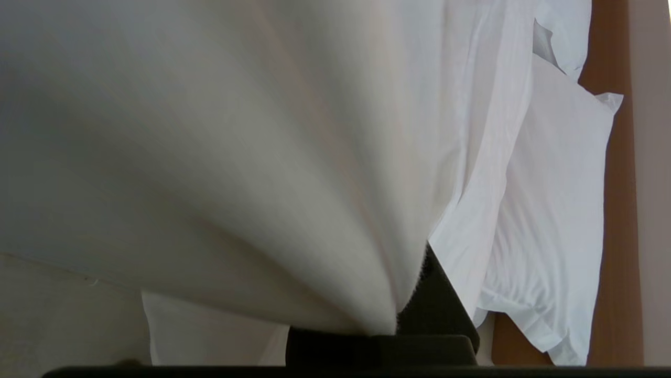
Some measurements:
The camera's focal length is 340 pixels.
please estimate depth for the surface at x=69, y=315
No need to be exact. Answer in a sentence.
The z-distance from the camera to the surface at x=69, y=315 is 66 centimetres.

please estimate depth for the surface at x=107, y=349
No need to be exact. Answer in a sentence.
The range from the camera to the surface at x=107, y=349 is 72 centimetres.

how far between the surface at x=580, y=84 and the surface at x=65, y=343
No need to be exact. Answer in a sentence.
The 3D distance between the surface at x=580, y=84 and the surface at x=65, y=343 comes to 153 centimetres.

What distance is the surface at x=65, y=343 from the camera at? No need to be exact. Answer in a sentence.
The surface at x=65, y=343 sits 65 centimetres from the camera.

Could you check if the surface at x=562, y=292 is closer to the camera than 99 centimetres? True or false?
True

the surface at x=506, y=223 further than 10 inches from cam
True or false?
True

